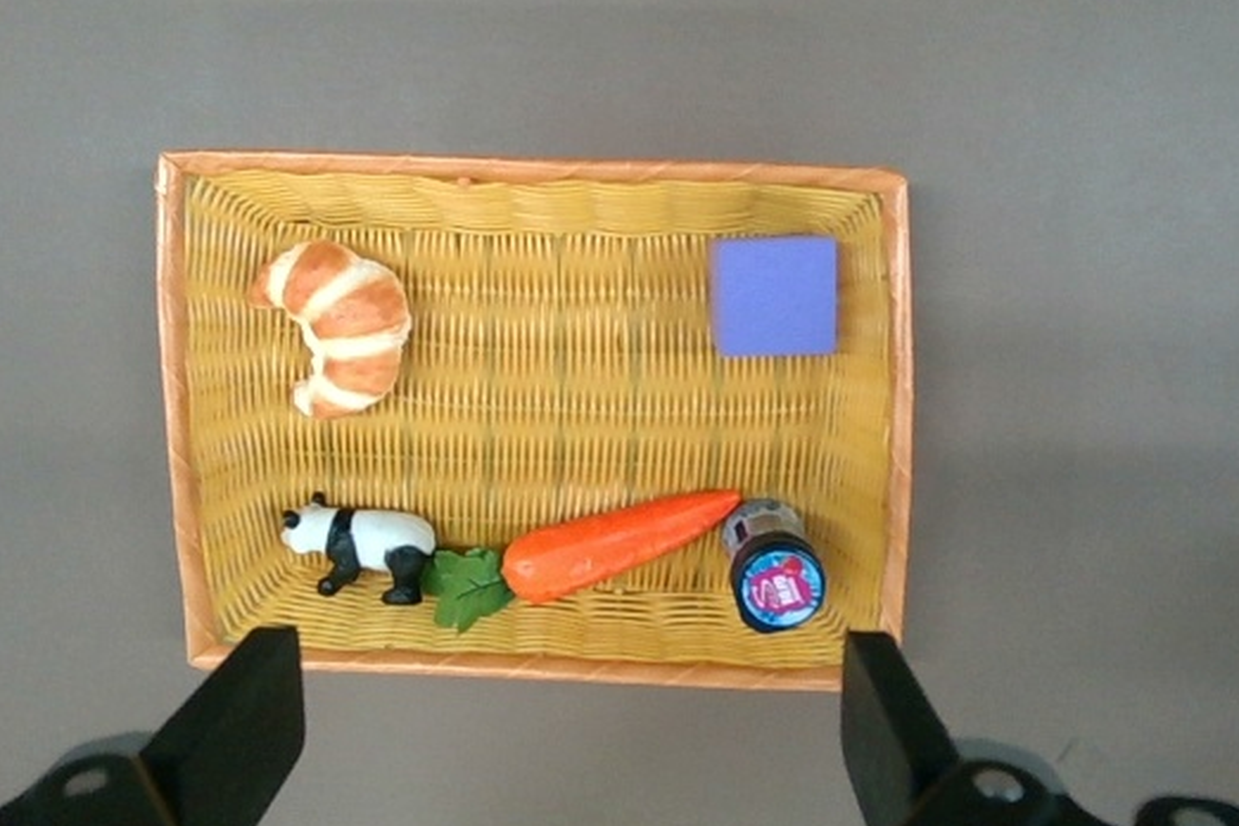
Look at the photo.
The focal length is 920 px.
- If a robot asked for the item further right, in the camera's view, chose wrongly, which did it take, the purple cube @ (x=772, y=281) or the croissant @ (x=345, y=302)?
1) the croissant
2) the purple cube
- 1)
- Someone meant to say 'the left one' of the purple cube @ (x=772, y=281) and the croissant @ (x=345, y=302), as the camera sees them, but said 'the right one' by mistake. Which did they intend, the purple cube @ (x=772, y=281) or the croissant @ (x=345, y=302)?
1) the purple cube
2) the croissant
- 2)
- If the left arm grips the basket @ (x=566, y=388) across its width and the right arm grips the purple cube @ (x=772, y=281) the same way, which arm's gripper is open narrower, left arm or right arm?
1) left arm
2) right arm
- 2)
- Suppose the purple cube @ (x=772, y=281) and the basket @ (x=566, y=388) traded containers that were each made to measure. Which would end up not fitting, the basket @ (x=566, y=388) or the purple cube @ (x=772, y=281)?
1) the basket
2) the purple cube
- 1)
